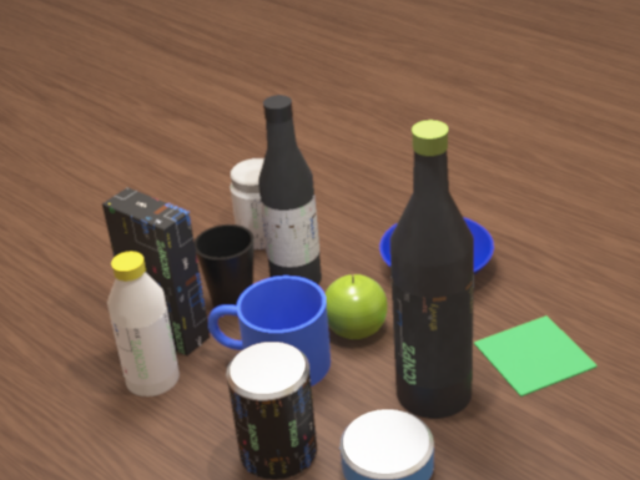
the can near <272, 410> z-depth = 93.4 cm
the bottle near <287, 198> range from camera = 113.9 cm
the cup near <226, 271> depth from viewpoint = 115.0 cm
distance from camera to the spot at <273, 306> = 112.7 cm
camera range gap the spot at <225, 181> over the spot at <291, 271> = 22.9 cm
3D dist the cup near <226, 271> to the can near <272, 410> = 25.2 cm
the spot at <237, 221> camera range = 127.4 cm
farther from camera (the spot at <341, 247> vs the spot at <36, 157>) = the spot at <36, 157>
